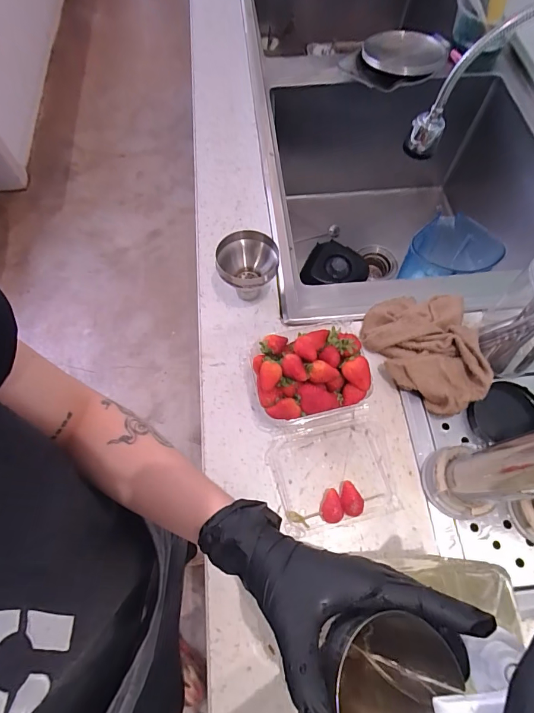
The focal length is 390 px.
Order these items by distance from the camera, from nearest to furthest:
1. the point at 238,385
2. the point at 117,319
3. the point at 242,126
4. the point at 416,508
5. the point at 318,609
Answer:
the point at 318,609
the point at 416,508
the point at 238,385
the point at 242,126
the point at 117,319

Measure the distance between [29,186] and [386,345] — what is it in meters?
1.840

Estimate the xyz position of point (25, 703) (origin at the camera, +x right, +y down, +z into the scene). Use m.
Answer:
(-0.123, 0.177, 0.196)

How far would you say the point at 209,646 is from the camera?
1.325 ft

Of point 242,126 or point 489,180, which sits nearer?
point 242,126

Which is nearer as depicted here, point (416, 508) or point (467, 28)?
point (416, 508)

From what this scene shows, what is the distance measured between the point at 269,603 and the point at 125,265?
57.72 inches

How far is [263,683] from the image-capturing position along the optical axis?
1.280 feet

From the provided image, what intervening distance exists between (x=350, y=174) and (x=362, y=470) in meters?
1.033

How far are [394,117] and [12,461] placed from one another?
3.450 feet

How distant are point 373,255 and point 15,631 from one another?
36.90 inches

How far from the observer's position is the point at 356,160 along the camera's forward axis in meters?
1.155

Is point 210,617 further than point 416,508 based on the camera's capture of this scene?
No

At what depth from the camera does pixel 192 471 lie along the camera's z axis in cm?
32.9

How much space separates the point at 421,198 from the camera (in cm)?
101.4

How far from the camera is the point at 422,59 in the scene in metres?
0.815

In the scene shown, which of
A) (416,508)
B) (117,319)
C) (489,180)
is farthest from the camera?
(117,319)

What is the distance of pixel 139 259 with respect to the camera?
1.488 metres

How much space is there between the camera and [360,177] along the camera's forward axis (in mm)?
1217

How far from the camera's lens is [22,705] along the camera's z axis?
0.195m

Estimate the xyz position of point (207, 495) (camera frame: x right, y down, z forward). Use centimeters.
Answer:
(-4.8, 11.4, 31.5)

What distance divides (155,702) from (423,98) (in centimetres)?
117.8

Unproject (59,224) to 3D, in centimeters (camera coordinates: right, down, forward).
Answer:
(-87.8, -55.5, 162.7)
